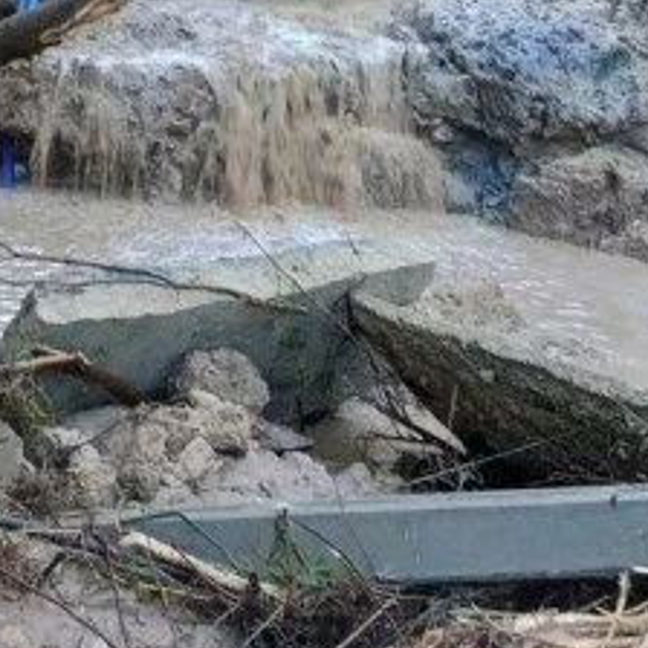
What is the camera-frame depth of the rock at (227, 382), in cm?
473.4
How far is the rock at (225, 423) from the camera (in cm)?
443.4
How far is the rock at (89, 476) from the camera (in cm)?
399.4
